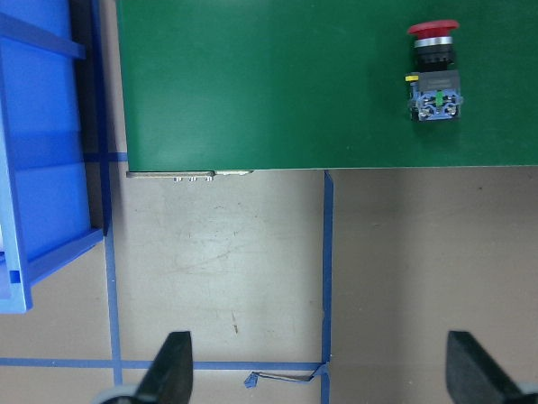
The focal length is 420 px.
I need the approach-axis distance from the fingertips to the red button near x=434, y=70. Write numbers in words.
Twenty centimetres
up or down, end-effector frame, gripper line to the red button near x=434, y=70, how far
Write numbers in words.
Up thirteen centimetres
